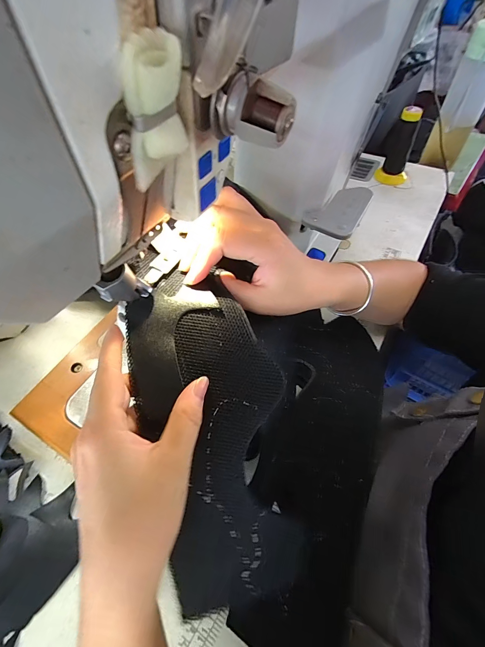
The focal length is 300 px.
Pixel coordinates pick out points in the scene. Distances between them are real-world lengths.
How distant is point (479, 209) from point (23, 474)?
3.024ft

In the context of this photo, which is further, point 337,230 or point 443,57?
point 443,57

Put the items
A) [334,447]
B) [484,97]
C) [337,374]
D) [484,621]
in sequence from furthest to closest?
[484,97]
[337,374]
[334,447]
[484,621]

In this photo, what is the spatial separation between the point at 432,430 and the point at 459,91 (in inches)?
23.94

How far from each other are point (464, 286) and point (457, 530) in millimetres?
228

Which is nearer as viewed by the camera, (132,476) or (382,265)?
(132,476)

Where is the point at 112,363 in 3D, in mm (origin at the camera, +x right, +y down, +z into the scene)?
(-81, 25, 186)

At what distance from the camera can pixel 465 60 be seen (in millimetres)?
505

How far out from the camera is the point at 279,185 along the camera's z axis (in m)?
0.39

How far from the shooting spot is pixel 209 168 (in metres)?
0.15

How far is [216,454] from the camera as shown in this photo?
0.20 meters

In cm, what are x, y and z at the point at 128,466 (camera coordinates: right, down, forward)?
(-5.9, 7.4, 15.6)

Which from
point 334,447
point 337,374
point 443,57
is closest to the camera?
point 334,447

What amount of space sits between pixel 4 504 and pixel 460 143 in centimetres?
92.2

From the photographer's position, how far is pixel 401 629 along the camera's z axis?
18.6cm

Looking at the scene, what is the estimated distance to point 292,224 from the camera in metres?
0.43

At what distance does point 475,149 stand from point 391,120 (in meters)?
0.30

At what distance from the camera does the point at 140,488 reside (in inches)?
6.04

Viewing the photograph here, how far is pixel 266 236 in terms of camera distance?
0.21 meters

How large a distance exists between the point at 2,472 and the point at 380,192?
70.5 cm

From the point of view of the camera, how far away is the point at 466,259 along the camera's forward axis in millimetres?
672

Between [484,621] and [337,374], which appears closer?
[484,621]

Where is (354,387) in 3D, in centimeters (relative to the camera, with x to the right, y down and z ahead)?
(12.6, 7.1, 33.6)
